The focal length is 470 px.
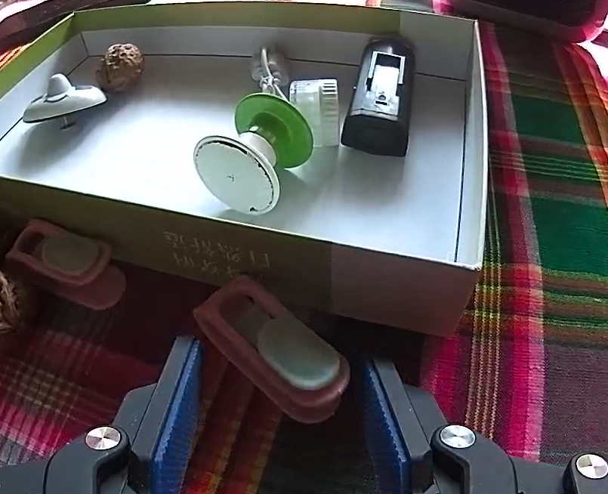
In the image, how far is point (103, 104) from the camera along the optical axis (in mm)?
225

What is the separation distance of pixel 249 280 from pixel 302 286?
0.01 m

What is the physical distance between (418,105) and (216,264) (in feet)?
0.41

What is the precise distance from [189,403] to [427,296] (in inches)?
2.58

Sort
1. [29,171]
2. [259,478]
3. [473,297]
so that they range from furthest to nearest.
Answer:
[29,171]
[473,297]
[259,478]

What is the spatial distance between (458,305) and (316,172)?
0.08 metres

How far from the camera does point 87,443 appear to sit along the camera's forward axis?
74mm

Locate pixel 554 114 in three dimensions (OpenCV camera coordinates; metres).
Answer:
(0.127, -0.065, 0.203)

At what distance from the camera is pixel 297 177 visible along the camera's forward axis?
0.18 meters

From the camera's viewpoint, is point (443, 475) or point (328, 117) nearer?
point (443, 475)

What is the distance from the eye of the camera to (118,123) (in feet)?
0.70

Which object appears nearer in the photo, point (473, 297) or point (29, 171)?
point (473, 297)

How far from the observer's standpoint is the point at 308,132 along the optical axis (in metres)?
0.16

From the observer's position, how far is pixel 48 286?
14.2 cm

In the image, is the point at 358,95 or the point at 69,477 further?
the point at 358,95

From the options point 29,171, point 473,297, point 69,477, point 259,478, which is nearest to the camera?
point 69,477

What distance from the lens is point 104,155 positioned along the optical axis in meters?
0.20

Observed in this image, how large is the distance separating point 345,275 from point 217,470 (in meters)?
0.06

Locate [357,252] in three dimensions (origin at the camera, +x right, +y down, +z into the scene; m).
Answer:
(0.013, 0.001, 0.113)

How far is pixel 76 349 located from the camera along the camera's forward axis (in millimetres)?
141

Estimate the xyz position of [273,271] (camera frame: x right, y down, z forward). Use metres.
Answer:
(-0.008, 0.007, 0.128)

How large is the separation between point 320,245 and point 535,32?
0.787ft

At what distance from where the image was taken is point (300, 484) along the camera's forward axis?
113 millimetres
